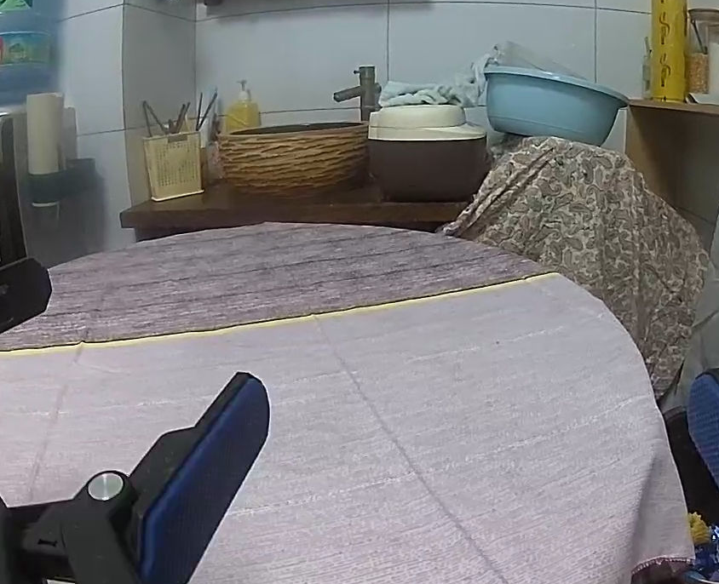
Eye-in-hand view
Question: Give a pixel on a patterned cloth, and its distance along the optical axis in m. Answer 'skip' if you can't see it.
Answer: (578,221), 0.970 m

